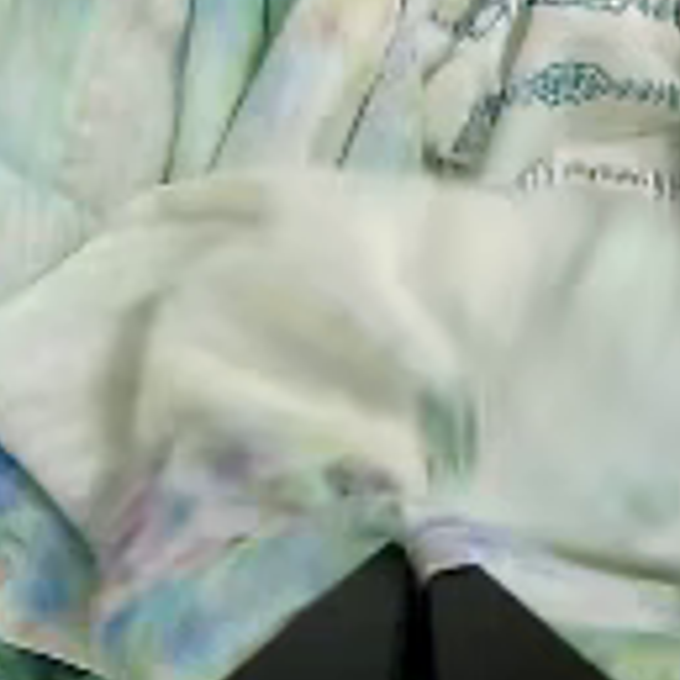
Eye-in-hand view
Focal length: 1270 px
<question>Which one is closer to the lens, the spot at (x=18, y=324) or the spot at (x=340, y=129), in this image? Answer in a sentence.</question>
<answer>The spot at (x=18, y=324) is closer to the camera.</answer>
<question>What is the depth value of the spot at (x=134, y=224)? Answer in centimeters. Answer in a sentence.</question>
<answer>It's roughly 29.5 centimetres from the lens.</answer>
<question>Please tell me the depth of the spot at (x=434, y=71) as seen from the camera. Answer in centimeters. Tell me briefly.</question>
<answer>Maybe 35.2 centimetres.</answer>
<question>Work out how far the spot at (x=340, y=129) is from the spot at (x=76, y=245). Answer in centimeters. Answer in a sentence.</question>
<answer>My estimate is 7.9 centimetres.</answer>
